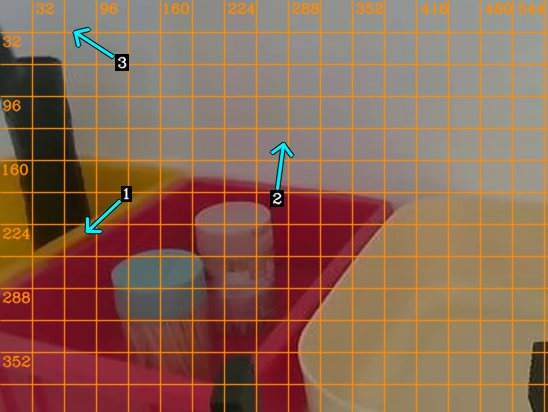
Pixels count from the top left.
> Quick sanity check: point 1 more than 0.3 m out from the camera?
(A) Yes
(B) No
A
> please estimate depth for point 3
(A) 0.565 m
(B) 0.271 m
A
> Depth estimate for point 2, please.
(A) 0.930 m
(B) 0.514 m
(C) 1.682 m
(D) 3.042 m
B
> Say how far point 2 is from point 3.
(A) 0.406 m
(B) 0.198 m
B
